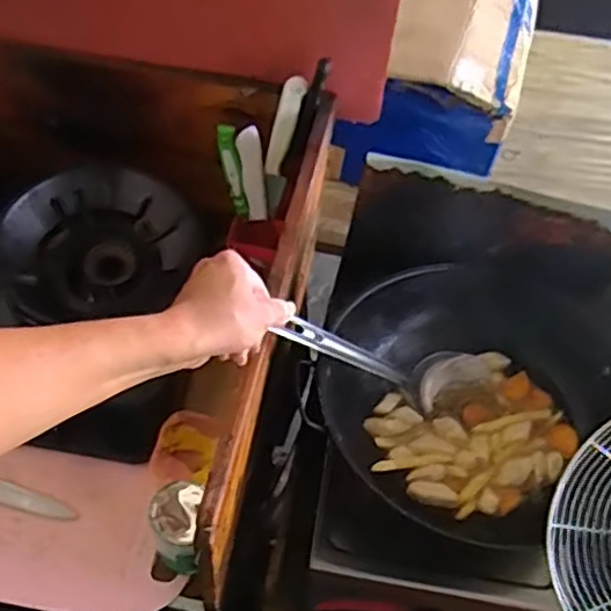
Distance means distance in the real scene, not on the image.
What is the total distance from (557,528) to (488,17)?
0.84 metres

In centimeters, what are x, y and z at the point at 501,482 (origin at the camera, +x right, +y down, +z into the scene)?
(20.8, 19.2, 75.4)

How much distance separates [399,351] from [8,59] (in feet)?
2.09

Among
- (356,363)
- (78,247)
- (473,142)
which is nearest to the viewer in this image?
(356,363)

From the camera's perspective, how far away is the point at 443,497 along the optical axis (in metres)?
0.74

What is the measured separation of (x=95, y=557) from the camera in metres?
0.78

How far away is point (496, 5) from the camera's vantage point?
1.16m

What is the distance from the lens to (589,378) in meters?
0.81

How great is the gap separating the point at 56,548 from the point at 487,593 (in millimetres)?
494

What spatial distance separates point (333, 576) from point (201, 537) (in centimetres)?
24.1

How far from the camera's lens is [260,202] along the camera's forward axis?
0.93 meters

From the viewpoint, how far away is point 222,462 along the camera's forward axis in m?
0.59

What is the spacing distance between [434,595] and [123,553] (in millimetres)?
357

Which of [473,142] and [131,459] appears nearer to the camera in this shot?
[131,459]

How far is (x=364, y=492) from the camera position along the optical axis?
2.706ft

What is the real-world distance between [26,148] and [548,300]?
2.370ft

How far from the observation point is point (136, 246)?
927 mm

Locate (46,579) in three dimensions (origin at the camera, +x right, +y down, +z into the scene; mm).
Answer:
(-301, 319, 759)

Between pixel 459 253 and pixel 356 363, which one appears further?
pixel 459 253

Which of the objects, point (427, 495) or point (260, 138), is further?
point (260, 138)

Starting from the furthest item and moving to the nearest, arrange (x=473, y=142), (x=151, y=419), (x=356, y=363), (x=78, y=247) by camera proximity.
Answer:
(x=473, y=142), (x=78, y=247), (x=151, y=419), (x=356, y=363)

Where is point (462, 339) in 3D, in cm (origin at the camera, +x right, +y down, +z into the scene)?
(17.8, 4.3, 83.4)

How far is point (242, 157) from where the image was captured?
906 millimetres
